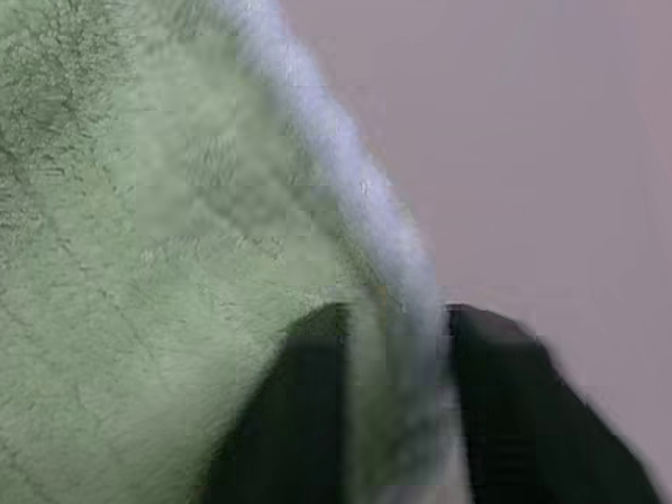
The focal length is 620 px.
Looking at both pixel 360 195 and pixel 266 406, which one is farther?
pixel 360 195

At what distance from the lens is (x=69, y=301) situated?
85mm

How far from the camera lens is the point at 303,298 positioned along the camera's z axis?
0.10 m

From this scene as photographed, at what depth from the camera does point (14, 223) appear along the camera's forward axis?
82 millimetres

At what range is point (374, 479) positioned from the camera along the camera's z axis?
0.10 meters

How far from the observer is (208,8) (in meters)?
0.09

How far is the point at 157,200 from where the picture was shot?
0.09 metres

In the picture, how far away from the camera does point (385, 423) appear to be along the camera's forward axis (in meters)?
0.10

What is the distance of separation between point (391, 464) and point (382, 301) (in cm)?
2.5

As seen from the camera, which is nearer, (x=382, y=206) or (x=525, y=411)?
(x=525, y=411)

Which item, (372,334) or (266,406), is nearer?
(266,406)

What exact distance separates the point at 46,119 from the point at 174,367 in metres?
0.04

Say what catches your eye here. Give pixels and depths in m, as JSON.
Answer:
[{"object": "white edging", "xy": [383, 245], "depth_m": 0.099}]

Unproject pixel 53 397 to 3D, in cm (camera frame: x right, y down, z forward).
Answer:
(-3.9, 2.0, 8.3)

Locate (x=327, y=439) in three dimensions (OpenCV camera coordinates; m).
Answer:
(-0.001, 0.020, 0.066)

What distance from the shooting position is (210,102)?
0.308 feet

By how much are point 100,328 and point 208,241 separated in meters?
0.02
